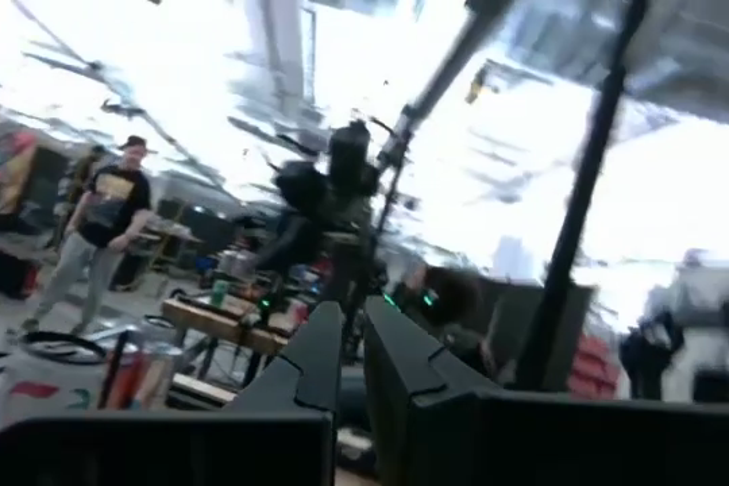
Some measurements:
Relative to the gripper, the tall can located at (57, 365) is on the left.
The TCP, moving up or down in the tool frame to center on the tall can located at (57, 365), needs to go 9.9 cm down.
Along where the gripper points, the separation between its tips and the tall can located at (57, 365) is 12.1 cm.
